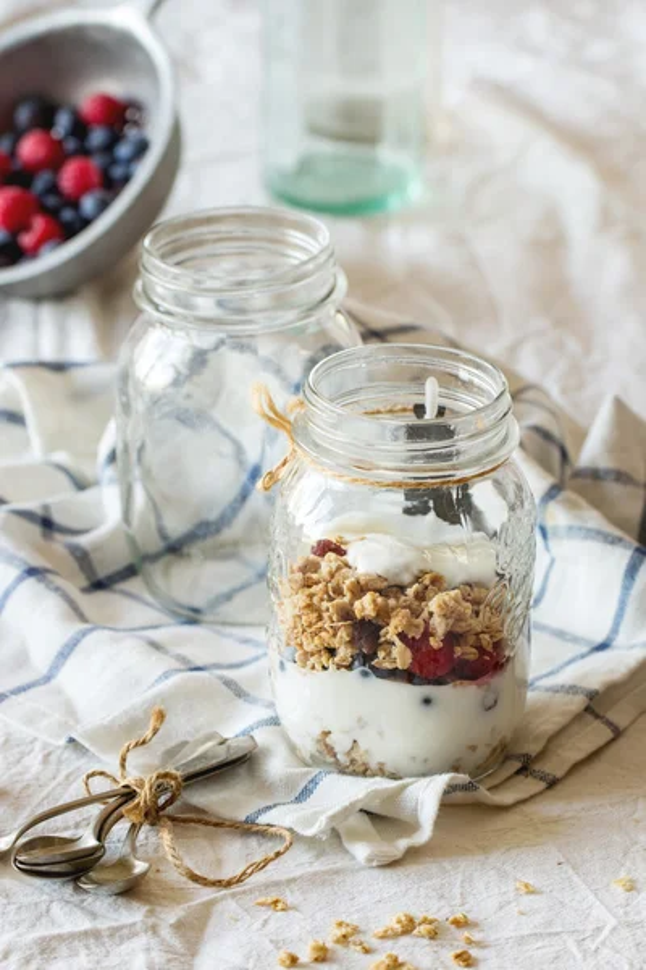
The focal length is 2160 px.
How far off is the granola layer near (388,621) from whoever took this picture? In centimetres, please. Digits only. 66.4
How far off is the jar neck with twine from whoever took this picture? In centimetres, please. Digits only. 66.0
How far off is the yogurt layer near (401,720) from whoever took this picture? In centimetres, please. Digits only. 67.7
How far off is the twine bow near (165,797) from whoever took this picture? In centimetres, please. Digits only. 68.4
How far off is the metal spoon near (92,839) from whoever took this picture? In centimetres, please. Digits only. 65.1
